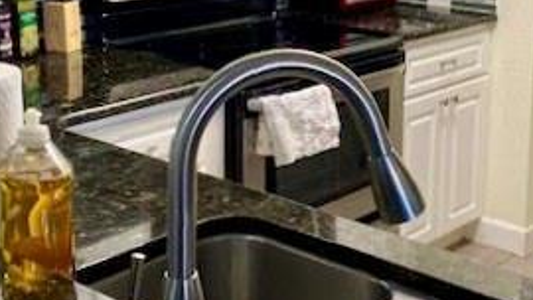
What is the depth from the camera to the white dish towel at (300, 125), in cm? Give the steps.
Edges: (253, 141), (341, 124)
Actual size across the line of sight ≈ 24.4 cm
Size in the image = √((341 − 253)² + (141 − 124)²) = 90 px
Focal length ≈ 950 px
Distance = focal length × actual size ÷ size in the image = 950 × 24.4 ÷ 90 = 257.6 cm
